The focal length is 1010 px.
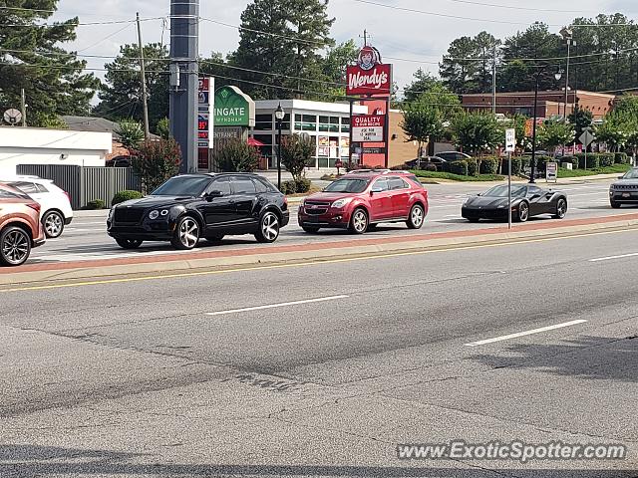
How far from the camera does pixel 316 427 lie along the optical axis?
7555 mm

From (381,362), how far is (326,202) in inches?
673

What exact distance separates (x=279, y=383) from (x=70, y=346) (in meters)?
2.74

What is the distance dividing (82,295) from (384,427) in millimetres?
7852

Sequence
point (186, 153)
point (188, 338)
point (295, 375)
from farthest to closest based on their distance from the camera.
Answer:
point (186, 153) → point (188, 338) → point (295, 375)

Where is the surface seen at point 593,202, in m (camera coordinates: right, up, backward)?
(12.75, 1.69, -47.09)

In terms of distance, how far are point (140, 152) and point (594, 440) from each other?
39.4m

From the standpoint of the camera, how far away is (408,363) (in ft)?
33.1

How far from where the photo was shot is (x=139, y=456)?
6.72 m

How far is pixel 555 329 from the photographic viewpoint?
1229cm

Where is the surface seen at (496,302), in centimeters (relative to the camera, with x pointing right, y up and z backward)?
(256, -91, -1461)

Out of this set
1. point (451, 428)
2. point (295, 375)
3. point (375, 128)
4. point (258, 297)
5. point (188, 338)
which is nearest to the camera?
point (451, 428)

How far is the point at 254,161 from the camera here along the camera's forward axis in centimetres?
5028

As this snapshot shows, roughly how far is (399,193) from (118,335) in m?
18.3

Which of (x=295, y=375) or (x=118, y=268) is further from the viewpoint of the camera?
(x=118, y=268)

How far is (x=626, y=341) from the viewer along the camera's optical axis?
1157cm

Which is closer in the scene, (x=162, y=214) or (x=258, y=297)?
(x=258, y=297)

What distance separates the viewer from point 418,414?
8.01m

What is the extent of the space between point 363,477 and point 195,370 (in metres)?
3.43

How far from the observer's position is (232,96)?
239 feet

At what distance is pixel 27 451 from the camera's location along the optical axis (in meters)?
6.78

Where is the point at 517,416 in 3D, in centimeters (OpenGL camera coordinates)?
(157, -141, -802)

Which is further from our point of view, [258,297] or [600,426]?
[258,297]
